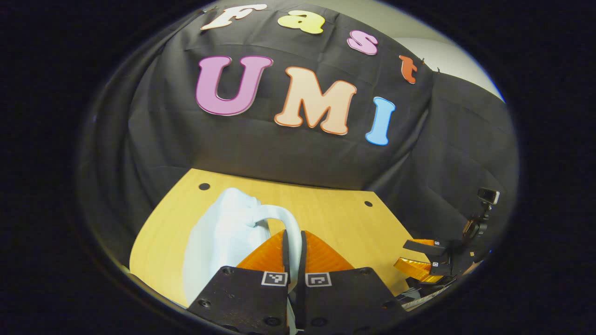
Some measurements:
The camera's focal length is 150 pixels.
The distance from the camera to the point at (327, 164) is 74.2 cm.
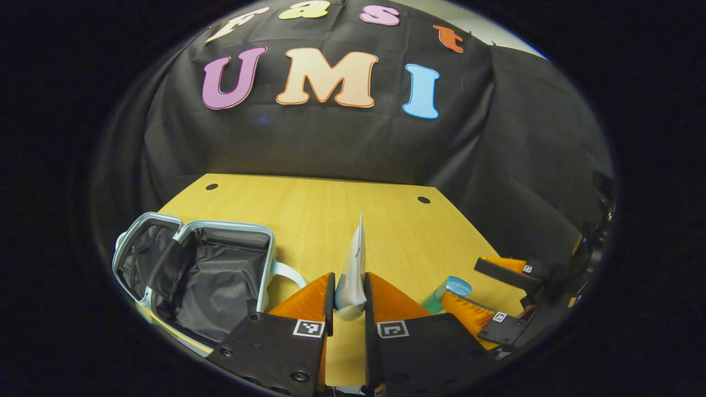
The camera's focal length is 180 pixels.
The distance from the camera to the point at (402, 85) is 51.4 cm.
